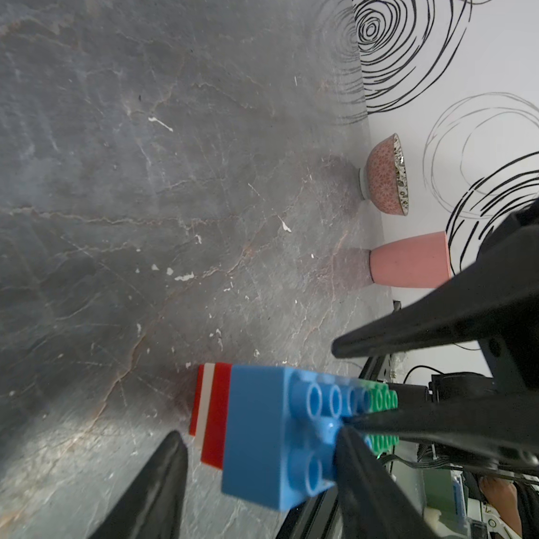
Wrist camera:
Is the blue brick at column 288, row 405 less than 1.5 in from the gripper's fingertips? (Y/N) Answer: Y
